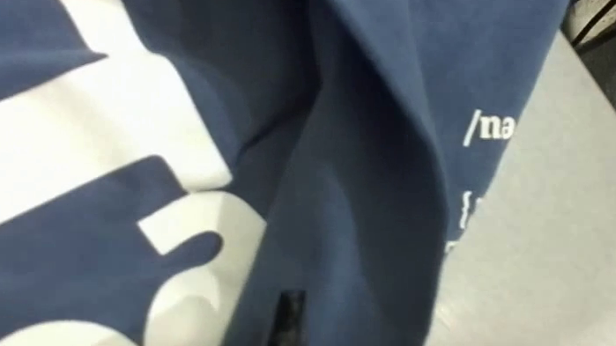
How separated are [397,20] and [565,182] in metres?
0.129

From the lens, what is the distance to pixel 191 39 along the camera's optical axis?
0.648ft

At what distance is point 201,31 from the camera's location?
0.651 feet

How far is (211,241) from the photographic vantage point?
195 mm

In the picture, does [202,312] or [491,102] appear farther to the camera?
[491,102]

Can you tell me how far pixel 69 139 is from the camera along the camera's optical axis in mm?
182

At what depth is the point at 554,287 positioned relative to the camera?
0.812 ft

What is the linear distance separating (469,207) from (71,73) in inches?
5.05

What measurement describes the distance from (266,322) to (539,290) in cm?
11.9

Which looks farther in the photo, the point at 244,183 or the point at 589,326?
the point at 589,326

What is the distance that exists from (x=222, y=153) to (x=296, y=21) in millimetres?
46

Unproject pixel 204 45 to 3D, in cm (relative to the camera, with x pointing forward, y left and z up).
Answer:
(19.8, 3.0, 3.7)

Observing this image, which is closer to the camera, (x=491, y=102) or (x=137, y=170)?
(x=137, y=170)

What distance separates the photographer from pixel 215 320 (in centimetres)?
19.3

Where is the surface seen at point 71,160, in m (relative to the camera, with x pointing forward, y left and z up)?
(0.182, 0.064, 0.003)

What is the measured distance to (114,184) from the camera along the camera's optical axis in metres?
0.185

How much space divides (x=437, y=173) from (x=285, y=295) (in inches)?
2.06

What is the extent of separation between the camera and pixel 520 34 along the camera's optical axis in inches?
9.13

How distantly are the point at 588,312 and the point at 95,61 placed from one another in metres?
0.205

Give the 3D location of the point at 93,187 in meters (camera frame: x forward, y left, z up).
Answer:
(0.183, 0.059, -0.004)

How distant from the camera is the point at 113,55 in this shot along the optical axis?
189 mm
